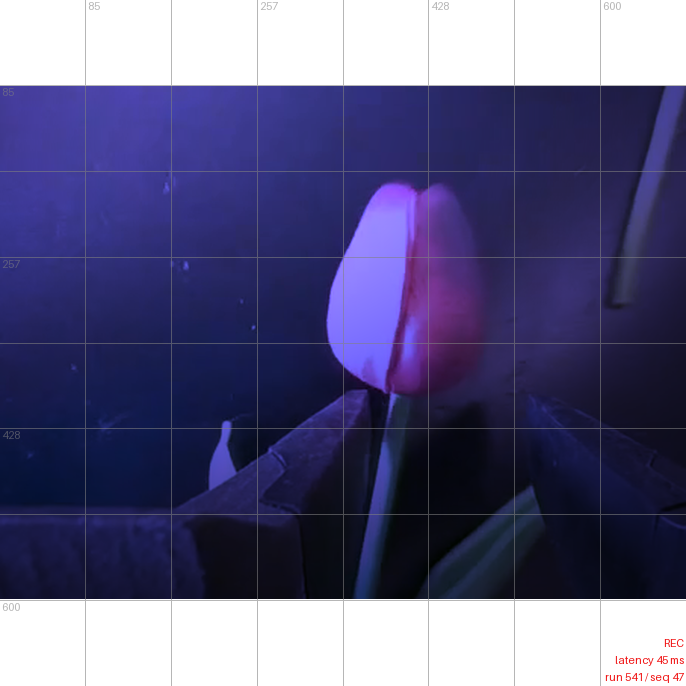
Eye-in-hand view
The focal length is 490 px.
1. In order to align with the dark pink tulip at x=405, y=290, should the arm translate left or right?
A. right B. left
B
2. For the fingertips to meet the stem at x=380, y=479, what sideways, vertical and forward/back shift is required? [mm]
17 mm left; 16 mm down; 0 mm back
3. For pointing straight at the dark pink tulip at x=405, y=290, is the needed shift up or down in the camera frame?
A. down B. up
B
